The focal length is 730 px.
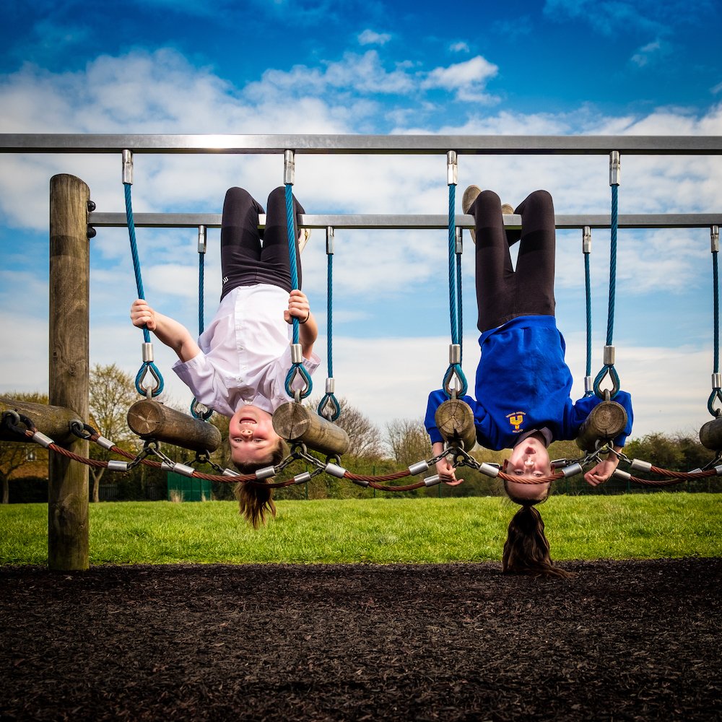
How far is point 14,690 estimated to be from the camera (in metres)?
2.94

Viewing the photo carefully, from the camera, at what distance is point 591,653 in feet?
11.3

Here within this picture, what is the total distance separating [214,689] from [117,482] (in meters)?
23.6

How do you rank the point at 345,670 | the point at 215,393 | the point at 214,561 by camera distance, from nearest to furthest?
1. the point at 345,670
2. the point at 215,393
3. the point at 214,561

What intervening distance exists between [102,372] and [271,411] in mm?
17668

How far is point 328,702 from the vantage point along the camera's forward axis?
277 cm

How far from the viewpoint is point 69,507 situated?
5414mm

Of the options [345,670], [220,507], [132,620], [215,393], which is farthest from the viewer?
[220,507]

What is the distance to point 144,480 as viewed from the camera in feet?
79.5

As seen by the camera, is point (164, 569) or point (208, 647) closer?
point (208, 647)

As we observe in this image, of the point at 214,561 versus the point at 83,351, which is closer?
the point at 83,351

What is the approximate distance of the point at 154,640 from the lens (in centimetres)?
364

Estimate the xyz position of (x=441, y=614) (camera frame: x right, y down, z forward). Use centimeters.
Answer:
(47, 149, 428)

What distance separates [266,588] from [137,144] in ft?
10.4

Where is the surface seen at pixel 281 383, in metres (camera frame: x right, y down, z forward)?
(-0.52, 0.14, 4.75)

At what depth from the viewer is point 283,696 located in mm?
2842

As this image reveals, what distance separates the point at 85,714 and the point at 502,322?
3.17 m

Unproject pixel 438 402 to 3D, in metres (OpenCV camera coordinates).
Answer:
(0.47, 0.25, 4.37)

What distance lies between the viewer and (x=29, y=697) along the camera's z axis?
9.37 feet

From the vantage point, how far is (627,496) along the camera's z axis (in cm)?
1355

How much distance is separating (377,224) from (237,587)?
291cm

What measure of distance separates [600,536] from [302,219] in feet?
18.3
